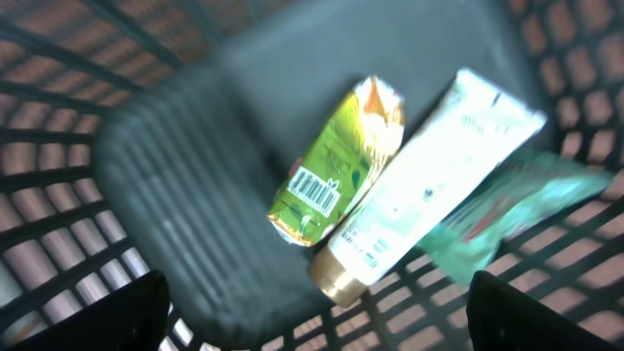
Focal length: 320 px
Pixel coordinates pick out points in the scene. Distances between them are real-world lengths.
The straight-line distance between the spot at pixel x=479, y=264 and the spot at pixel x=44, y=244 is 289 millimetres.
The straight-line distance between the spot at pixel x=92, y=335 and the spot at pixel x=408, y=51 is 280 millimetres.
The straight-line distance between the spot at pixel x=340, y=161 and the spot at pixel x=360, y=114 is 40 millimetres.
